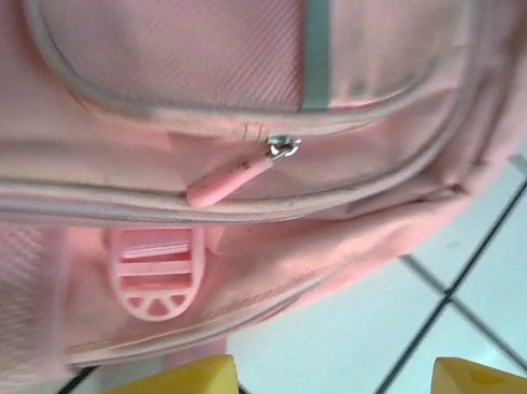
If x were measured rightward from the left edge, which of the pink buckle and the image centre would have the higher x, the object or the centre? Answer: The centre.
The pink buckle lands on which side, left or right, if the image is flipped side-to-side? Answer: Right.
